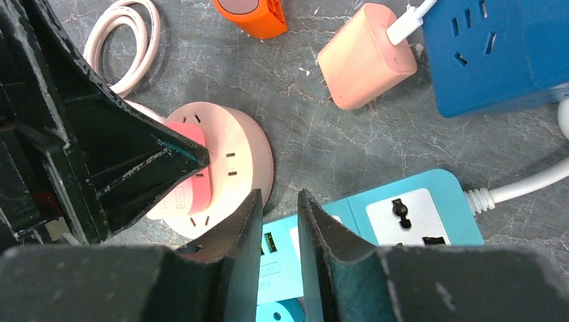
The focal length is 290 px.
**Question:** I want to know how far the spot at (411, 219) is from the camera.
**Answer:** 15.0 centimeters

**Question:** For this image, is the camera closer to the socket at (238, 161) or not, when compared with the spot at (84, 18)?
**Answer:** yes

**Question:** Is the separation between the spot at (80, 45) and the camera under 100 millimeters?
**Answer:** no

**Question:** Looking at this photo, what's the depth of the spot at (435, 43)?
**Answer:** 13.4 centimeters

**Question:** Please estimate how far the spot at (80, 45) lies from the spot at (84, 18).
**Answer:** 2.9 centimeters

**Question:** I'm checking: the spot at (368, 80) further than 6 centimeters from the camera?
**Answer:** yes

